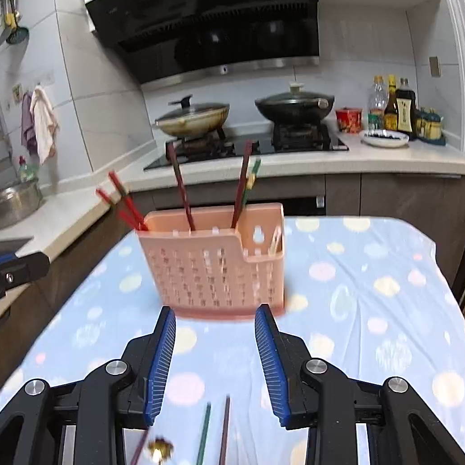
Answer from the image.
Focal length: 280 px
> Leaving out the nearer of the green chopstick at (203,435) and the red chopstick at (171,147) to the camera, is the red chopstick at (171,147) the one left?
Yes
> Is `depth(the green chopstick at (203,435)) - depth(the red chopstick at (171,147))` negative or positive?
Negative
